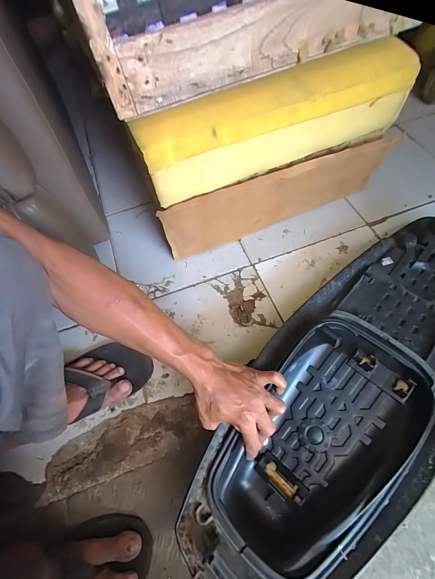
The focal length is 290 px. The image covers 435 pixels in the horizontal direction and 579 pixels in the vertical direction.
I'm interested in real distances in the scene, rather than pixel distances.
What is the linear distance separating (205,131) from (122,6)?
0.851ft

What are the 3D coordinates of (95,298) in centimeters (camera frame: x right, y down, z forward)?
(-14.1, 1.0, 33.3)

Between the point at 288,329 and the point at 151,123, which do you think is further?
the point at 288,329

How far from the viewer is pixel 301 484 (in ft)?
1.335

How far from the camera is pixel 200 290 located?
0.622m

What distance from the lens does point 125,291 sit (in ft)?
1.154

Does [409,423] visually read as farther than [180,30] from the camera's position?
Yes

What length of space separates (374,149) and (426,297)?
1.038ft

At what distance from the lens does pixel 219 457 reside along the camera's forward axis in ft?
1.289

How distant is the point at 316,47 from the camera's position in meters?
0.430

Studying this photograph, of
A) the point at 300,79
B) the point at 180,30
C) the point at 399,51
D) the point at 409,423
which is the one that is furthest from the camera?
the point at 399,51

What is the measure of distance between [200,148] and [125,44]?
0.153 metres

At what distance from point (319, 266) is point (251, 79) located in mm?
375

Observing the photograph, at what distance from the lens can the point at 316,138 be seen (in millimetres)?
536

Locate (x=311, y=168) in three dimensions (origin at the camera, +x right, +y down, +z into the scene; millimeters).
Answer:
(187, -240, 570)

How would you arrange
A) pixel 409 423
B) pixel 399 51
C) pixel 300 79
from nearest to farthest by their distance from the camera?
pixel 409 423 < pixel 300 79 < pixel 399 51

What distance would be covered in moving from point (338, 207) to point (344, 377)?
1.464ft

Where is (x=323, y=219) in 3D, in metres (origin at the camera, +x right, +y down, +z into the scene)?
(0.259, -0.170, 0.700)

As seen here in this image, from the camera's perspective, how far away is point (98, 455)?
49.0 cm

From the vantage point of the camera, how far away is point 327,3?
42.6cm

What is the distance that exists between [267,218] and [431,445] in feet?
1.585

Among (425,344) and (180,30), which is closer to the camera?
(180,30)

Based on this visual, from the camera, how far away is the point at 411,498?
0.358 m
